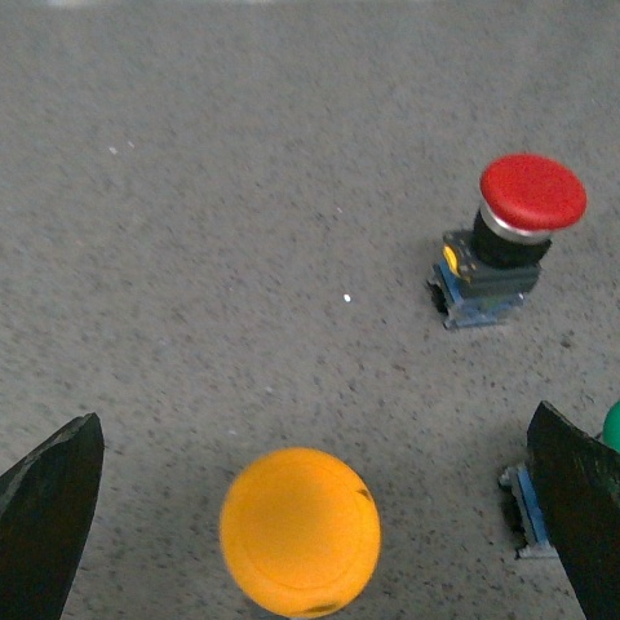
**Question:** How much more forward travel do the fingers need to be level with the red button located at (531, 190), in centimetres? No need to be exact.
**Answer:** About 11 cm.

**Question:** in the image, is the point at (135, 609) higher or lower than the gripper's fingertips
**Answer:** Lower.

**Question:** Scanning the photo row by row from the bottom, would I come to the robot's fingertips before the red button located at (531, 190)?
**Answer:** Yes.

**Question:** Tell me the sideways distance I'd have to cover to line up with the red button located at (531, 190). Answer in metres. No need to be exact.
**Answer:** Right: 0.09 m.

